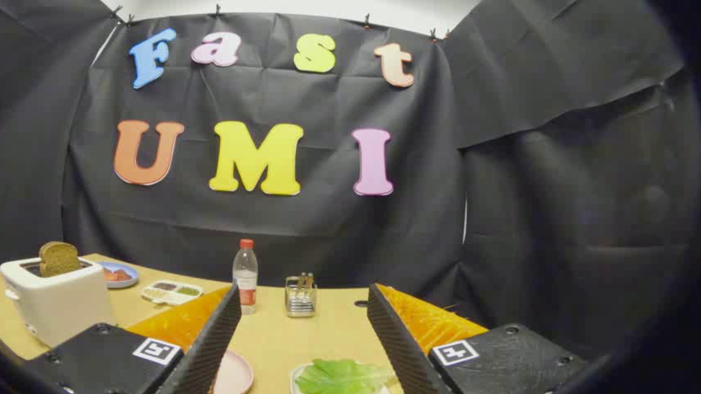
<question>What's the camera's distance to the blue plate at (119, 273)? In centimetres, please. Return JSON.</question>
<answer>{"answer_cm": 55.8}</answer>
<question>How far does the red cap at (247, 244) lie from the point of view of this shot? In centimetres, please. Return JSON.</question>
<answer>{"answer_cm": 60.4}</answer>
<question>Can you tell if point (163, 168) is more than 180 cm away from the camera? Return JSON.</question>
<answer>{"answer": false}</answer>
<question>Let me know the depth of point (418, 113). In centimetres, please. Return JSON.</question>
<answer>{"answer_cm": 112.2}</answer>
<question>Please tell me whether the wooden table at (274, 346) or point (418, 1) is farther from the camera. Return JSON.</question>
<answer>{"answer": "point (418, 1)"}</answer>
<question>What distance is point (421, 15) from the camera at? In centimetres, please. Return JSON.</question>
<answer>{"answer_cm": 118.8}</answer>
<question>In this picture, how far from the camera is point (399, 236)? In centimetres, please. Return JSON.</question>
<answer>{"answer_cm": 109.3}</answer>
